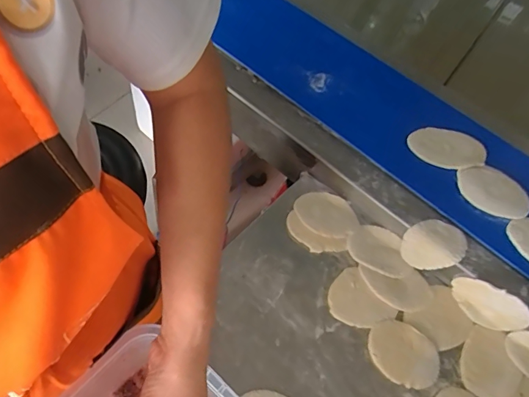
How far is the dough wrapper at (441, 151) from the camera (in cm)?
65.0
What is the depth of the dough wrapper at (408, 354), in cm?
55.9
